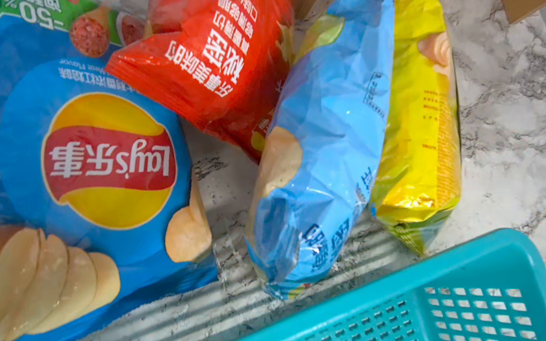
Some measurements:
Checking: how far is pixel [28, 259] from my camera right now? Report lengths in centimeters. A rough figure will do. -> 14 cm
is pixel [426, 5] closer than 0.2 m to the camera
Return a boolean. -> False
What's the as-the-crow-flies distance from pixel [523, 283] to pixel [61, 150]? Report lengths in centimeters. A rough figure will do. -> 34 cm
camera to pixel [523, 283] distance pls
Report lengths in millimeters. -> 266 mm
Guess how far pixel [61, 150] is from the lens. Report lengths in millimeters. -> 157 mm
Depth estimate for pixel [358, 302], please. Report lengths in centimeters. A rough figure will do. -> 19 cm
